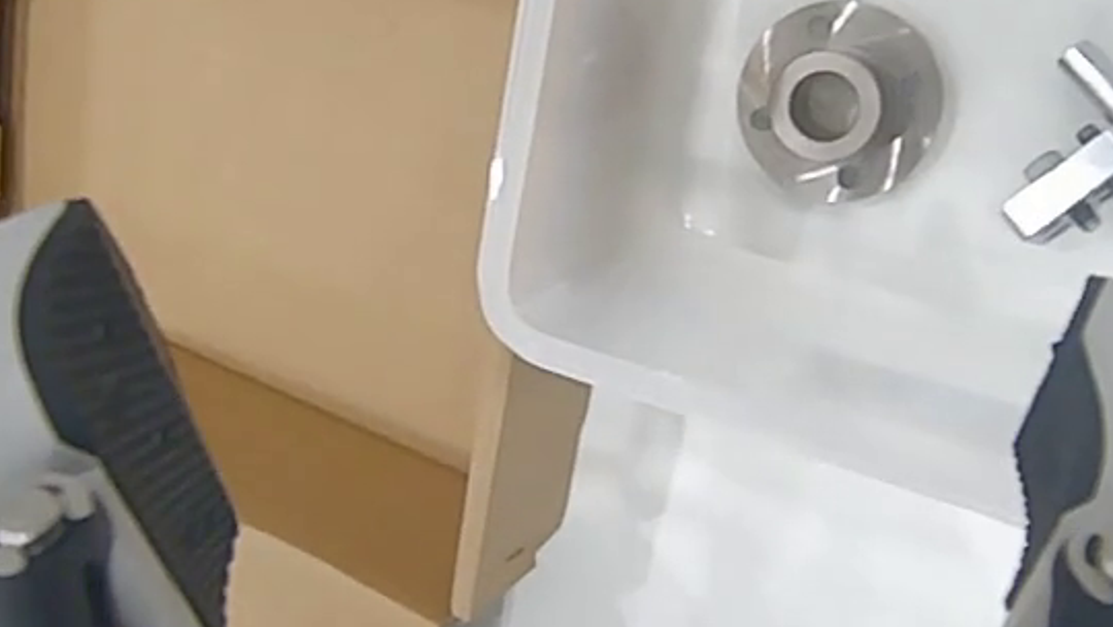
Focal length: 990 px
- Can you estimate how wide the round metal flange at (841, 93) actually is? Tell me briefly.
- Something like 5.4 cm.
